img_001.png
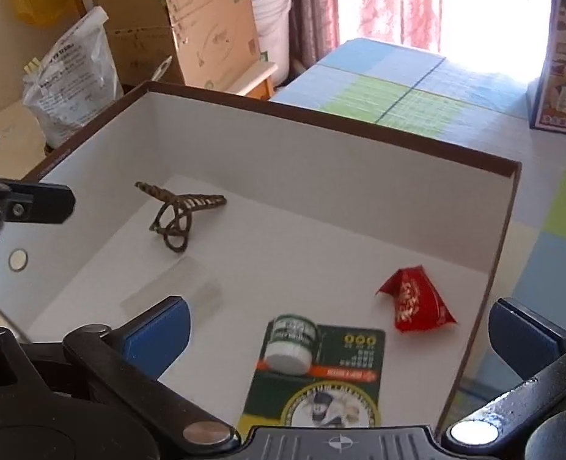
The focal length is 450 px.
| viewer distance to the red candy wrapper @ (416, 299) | 0.305 m |
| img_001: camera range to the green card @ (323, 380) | 0.306 m |
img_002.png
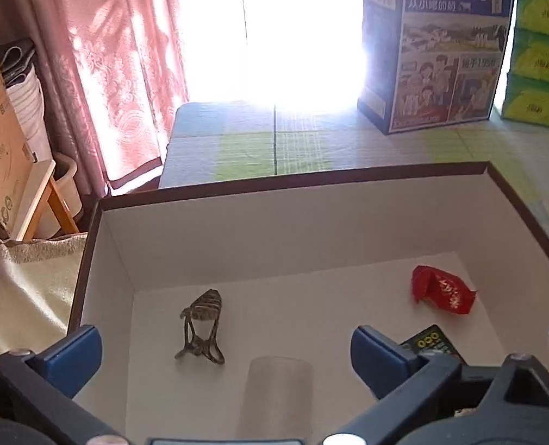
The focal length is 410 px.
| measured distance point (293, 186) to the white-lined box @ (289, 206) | 0.018 m |
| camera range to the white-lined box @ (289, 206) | 0.322 m |
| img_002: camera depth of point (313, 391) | 0.297 m |
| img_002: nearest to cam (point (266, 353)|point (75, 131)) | point (266, 353) |
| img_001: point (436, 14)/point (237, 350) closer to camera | point (237, 350) |
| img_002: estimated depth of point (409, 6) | 0.434 m |
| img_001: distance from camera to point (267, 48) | 1.458 m |
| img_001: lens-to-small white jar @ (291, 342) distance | 0.301 m |
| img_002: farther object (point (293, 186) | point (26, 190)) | point (26, 190) |
